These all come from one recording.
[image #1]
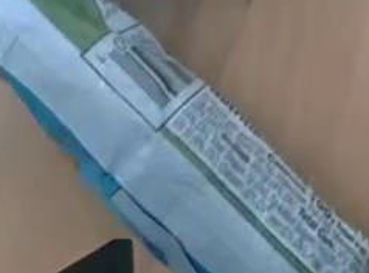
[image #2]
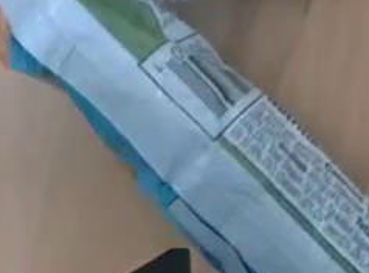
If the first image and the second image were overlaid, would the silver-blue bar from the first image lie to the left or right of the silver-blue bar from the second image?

left

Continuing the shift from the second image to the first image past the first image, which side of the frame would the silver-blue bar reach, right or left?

left

